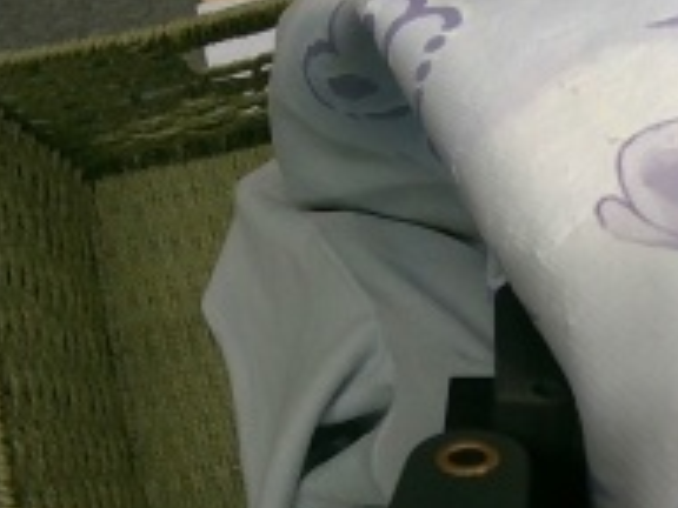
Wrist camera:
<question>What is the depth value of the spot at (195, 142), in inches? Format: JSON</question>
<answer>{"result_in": 17.9}</answer>
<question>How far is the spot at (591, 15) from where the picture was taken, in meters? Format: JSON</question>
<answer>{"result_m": 0.091}</answer>
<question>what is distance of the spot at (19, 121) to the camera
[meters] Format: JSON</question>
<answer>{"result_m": 0.412}</answer>
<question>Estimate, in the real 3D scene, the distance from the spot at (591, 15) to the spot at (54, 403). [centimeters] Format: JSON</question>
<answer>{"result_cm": 33.4}</answer>
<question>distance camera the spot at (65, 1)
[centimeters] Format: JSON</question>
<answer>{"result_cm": 127.0}</answer>
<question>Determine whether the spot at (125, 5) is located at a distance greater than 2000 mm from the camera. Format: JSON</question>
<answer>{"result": false}</answer>
